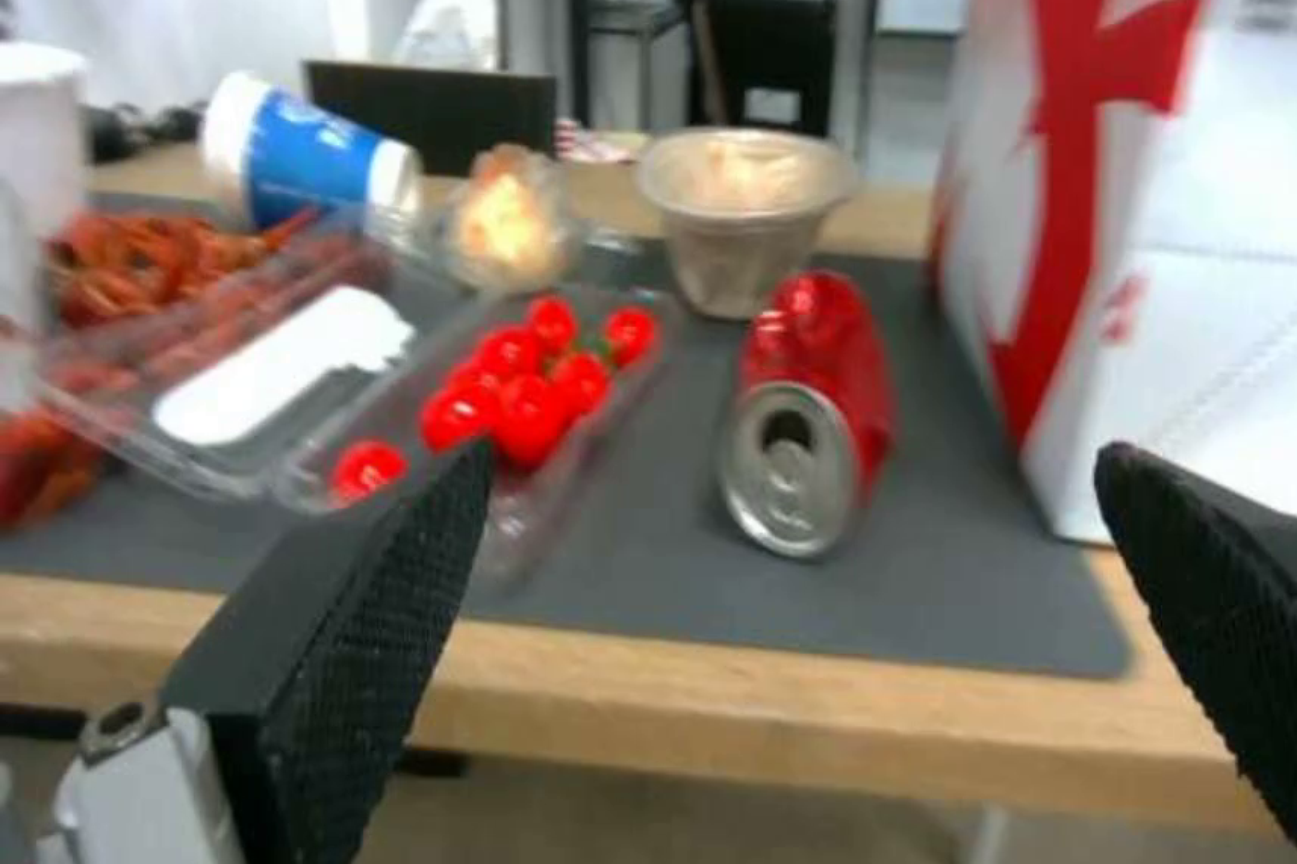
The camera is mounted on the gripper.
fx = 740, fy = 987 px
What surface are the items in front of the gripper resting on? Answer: A dark grey mat on a wooden table
What is the depth value of the object @ column 1228, row 183? (Unit: centimetres) Just the number. Answer: 25.8
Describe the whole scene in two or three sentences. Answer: A gripper with two black, textured fingers faces a wooden table covered by a grey mat. On the mat are a dented red can, a clear plastic tray of small round red tomatoes, a tipped blue-and-white cup, a clear cup and other containers. A large white box-like item with red markings stands on the right.
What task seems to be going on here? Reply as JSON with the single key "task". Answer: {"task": "picking up or sorting food items and used containers on a table"}
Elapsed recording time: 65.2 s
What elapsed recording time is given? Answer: 65.2 s
For the object @ column 504, row 221 and the crushed red can @ column 807, row 409, which is farther from the camera? Answer: object @ column 504, row 221
width of the object @ column 504, row 221? (Unit: centimetres) Just the number. Answer: 8.0
